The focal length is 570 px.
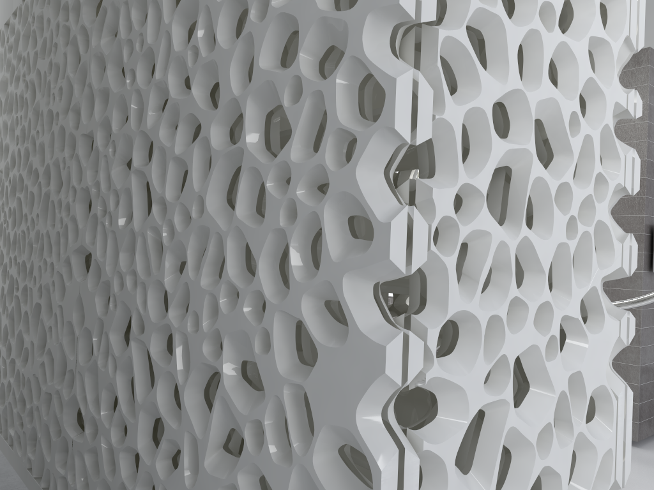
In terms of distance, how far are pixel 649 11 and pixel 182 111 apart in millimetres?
5615

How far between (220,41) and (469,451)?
55.7 inches

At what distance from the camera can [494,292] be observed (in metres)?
1.47

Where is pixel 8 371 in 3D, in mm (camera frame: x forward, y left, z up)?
(3790, 2131, -848)

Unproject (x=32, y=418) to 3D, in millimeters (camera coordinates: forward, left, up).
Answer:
(3397, 1768, -1044)

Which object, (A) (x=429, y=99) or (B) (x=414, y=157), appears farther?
(B) (x=414, y=157)

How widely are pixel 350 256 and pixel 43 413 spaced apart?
2.62 meters

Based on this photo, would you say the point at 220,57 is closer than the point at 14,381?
Yes

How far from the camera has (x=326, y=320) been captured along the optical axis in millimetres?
1377

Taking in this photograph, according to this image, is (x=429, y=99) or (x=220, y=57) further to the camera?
(x=220, y=57)

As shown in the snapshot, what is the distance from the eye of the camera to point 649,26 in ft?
19.9

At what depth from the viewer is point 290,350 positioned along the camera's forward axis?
1.48 meters

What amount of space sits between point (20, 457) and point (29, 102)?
87.8 inches

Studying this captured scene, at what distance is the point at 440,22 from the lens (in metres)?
1.45

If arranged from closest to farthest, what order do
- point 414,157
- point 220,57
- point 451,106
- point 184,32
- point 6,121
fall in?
point 451,106
point 220,57
point 184,32
point 414,157
point 6,121

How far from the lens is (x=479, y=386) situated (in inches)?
54.5

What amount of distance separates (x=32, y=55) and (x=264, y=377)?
3.14 metres

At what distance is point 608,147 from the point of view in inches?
73.8

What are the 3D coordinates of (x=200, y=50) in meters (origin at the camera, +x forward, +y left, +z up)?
(1.85, 0.41, 0.64)

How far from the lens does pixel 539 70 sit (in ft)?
5.12

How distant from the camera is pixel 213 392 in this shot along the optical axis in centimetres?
190

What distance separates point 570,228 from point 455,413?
717 mm

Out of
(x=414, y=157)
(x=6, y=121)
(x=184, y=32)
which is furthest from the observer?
(x=6, y=121)
